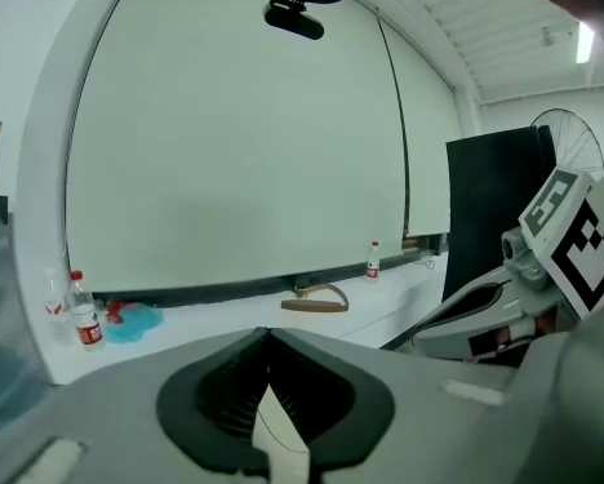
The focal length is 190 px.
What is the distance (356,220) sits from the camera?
1.00 m

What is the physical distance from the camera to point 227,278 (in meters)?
0.67

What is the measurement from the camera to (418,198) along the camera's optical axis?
4.406 ft

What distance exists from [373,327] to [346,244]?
41.8cm

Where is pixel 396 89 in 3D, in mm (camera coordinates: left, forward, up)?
(-716, 1134, 1053)

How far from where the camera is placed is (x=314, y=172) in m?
0.81

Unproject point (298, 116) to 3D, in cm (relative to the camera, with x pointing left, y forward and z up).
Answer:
(-0.3, 73.8, 52.7)

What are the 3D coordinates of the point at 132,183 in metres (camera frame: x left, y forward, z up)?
(0.518, 0.446, 0.182)

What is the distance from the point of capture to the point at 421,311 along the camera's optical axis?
120.2 centimetres

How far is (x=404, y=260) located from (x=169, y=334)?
1.60 metres

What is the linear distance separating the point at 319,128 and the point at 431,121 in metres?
1.38

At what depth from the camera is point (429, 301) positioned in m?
1.25

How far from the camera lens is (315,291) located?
90.1 cm

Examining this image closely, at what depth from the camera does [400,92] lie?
45.66 inches

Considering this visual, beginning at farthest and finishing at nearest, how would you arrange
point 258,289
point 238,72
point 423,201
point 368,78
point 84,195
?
point 423,201 → point 368,78 → point 258,289 → point 238,72 → point 84,195

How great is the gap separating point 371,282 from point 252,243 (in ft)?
2.30

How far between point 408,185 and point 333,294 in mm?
931

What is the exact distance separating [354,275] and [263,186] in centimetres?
75.9

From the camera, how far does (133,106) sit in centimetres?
40.0

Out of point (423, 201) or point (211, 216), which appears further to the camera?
point (423, 201)

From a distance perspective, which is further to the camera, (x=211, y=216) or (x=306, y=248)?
(x=306, y=248)

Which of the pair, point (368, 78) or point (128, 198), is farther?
point (368, 78)

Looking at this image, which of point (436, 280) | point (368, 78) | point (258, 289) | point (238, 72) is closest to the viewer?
point (238, 72)
